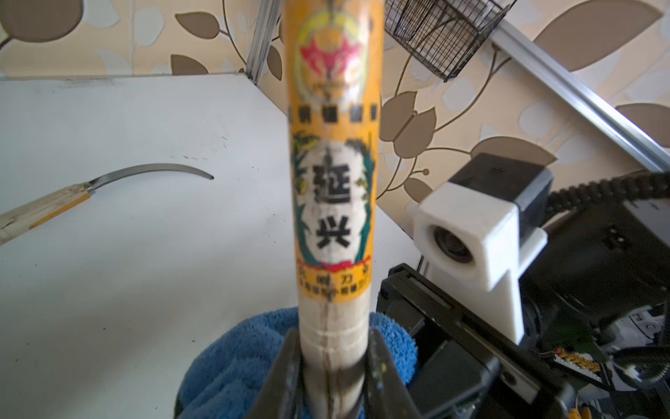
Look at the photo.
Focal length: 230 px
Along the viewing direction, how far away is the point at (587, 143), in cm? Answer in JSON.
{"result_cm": 44.2}
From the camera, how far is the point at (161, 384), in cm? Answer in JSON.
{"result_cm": 24.7}
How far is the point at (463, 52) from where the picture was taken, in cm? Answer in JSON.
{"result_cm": 43.7}
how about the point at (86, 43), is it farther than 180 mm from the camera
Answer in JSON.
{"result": true}
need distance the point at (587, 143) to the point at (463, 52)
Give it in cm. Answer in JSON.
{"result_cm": 28.3}
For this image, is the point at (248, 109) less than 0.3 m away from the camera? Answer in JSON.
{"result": false}
